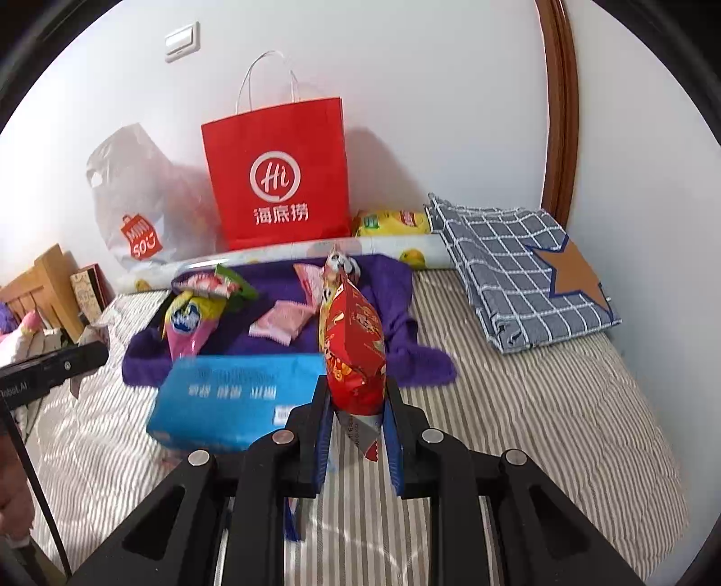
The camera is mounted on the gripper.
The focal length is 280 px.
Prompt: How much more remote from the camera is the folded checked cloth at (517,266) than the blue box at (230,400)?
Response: 7.1 inches

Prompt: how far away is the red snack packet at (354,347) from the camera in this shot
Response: 3.5 inches

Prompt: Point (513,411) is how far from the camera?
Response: 8.8 inches

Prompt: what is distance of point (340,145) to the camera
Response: 13.7 inches

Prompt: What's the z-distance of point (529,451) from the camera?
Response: 7.4 inches

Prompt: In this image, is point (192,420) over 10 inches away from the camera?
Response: nope

